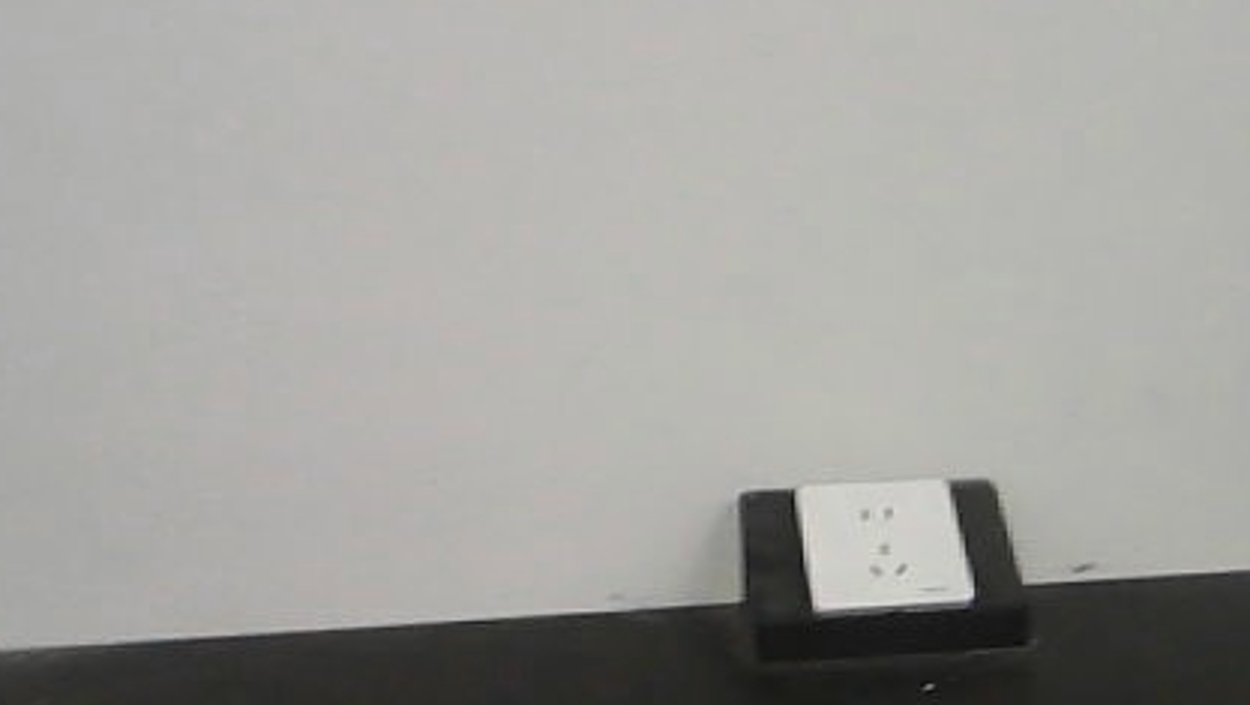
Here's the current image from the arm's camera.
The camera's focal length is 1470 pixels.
Could you tell me whether the wall socket located at [885, 547] would fit into a gap 19 centimeters wide? Format: JSON
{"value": true}
How far is the wall socket located at [885, 547] from me, looking through this camera in cm? Format: JSON
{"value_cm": 79.0}
